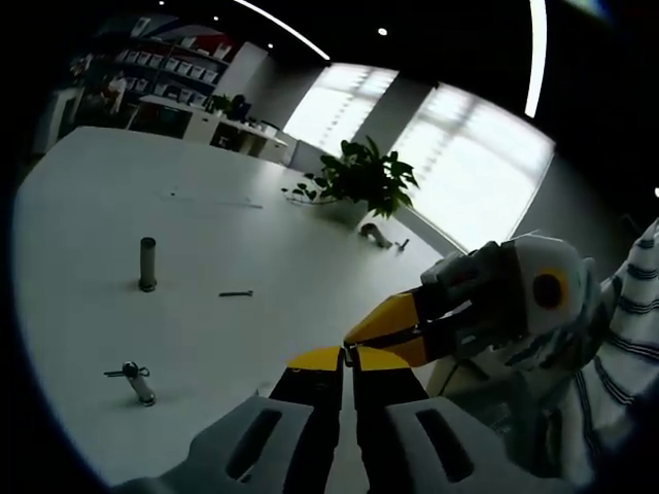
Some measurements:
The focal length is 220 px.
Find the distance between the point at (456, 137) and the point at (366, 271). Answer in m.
Around 2.461 m.

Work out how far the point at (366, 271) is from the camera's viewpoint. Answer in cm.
Around 59.7 cm.

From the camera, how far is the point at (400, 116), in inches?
Around 95.9 in.

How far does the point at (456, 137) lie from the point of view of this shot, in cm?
Around 211.7 cm.

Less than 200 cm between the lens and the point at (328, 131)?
No.

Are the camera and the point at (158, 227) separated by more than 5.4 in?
Yes.

